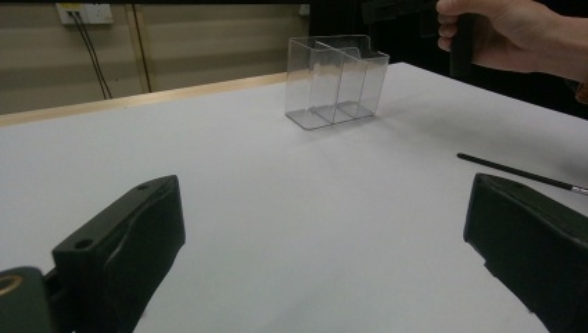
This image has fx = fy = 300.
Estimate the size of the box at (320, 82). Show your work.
Real size ≈ 13.2 cm
Edge pixels: (287, 82), (383, 82)
Size in pixels = 383 - 287 = 96 px
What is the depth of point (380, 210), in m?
0.27
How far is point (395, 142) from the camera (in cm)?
37.9
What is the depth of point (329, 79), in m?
0.36
